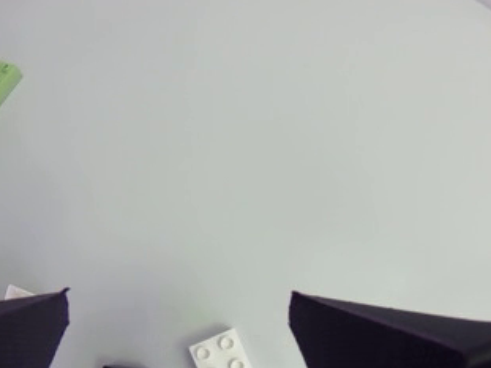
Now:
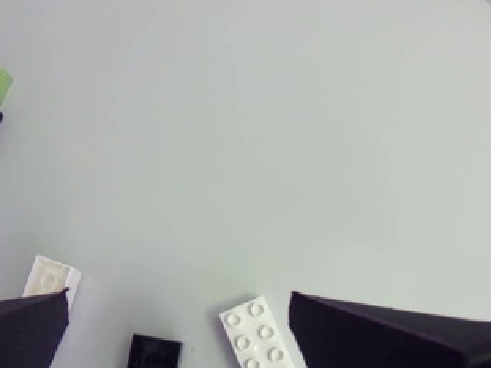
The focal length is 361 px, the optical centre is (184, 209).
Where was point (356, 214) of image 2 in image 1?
[334, 239]
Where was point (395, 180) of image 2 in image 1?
[378, 203]
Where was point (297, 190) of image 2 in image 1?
[273, 216]
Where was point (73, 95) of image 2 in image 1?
[46, 116]
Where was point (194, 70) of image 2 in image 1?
[169, 87]
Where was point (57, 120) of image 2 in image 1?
[30, 143]
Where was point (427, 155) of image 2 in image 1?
[412, 174]
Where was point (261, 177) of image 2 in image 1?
[235, 203]
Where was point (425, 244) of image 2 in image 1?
[408, 269]
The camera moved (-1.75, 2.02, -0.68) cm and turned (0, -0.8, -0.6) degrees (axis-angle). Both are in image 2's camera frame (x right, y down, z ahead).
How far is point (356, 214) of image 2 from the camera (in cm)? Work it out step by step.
Match in image 1: (334, 239)
Lens distortion: too large to triangulate
Depth by eye ~ 25.2 cm
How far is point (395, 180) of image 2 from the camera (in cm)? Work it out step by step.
Match in image 1: (378, 203)
Lens distortion: too large to triangulate
Depth by eye ~ 25.8 cm
